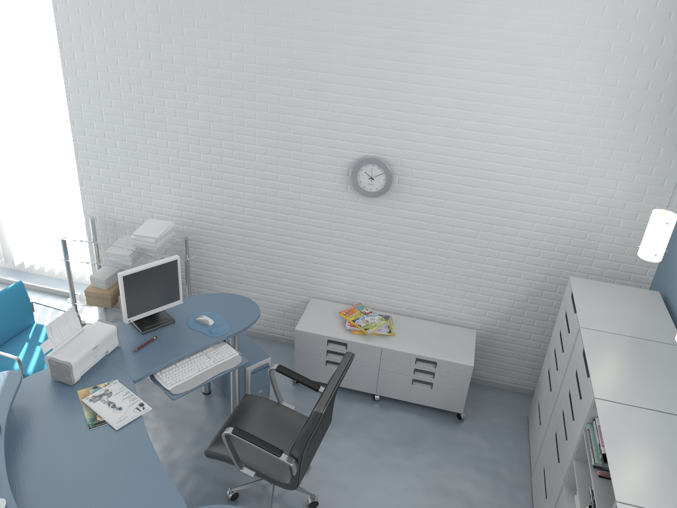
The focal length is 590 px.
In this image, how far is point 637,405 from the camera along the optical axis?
2.62 m

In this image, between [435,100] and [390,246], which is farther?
[390,246]

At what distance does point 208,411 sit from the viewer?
3.98 metres

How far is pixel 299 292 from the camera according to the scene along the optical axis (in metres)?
4.49

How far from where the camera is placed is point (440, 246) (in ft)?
13.2

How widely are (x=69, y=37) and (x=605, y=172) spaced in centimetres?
362

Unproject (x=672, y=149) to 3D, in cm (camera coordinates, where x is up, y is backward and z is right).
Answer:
(60, -340, 194)

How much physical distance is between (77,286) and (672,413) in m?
4.63

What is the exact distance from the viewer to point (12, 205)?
15.8ft

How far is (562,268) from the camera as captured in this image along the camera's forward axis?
12.8 ft

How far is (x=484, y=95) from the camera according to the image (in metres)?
3.52

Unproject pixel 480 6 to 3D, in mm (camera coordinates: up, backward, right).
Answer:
(1395, -3312, 801)

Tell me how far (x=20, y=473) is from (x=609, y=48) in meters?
3.62

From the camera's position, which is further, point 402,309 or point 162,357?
point 402,309

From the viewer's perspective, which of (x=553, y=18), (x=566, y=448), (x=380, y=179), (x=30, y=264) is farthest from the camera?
(x=30, y=264)

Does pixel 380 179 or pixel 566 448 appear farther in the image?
pixel 380 179

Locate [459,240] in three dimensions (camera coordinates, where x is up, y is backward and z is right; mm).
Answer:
(92, -3982, 819)

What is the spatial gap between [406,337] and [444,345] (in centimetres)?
26

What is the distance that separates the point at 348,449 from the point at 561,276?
181cm

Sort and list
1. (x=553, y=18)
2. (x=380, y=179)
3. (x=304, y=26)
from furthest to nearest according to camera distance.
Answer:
(x=380, y=179), (x=304, y=26), (x=553, y=18)

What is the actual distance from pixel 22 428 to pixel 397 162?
259 cm

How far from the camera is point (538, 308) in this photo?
160 inches

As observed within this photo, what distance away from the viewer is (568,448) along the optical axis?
115 inches
